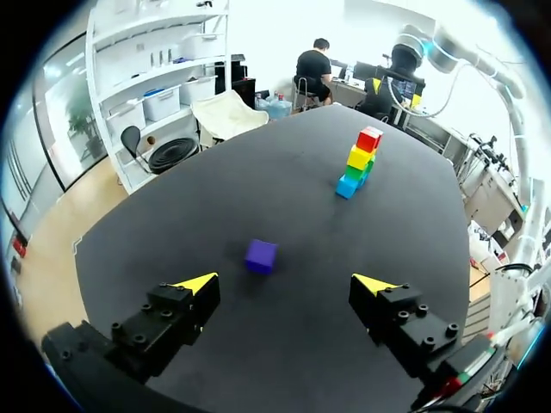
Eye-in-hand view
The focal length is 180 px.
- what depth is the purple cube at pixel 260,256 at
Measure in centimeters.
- roughly 20 centimeters
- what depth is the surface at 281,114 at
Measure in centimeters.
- roughly 197 centimeters
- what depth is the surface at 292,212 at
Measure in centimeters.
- roughly 29 centimeters
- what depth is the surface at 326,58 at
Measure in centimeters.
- roughly 167 centimeters
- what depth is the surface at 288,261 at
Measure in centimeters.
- roughly 24 centimeters
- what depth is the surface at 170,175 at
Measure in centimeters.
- roughly 33 centimeters
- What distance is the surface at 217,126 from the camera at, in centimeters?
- roughly 127 centimeters
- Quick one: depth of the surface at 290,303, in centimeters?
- roughly 20 centimeters
